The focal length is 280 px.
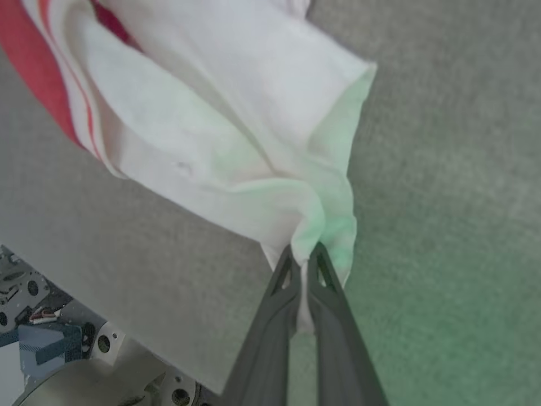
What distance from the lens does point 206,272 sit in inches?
4.57

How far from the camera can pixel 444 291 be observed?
3.30 inches

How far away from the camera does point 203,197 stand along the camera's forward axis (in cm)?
10.5

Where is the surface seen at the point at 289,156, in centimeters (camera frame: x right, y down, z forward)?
(0.6, -1.5, 9.1)

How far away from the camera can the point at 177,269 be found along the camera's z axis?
12.1cm

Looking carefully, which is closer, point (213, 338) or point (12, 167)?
point (213, 338)

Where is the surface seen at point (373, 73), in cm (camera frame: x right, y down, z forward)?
(3.2, -4.0, 8.4)

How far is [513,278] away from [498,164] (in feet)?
0.113

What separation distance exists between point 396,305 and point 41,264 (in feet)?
0.579

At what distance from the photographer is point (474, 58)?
74mm

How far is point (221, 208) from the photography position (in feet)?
0.339

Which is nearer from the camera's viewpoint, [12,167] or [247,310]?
[247,310]

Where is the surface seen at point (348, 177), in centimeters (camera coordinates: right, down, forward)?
(2.5, -0.8, 8.9)

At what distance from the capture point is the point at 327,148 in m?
0.087

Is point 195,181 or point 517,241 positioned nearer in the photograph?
point 517,241

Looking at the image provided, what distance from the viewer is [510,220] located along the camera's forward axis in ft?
0.247

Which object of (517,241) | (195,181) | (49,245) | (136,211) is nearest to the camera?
(517,241)

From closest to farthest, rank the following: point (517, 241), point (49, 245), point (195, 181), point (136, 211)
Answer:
point (517, 241)
point (195, 181)
point (136, 211)
point (49, 245)

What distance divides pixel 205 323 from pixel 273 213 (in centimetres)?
6.0

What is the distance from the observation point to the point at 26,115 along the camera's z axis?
142mm

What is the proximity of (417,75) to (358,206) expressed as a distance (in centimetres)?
4.3

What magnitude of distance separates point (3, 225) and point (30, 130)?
0.199 feet

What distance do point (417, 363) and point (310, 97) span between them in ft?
0.308
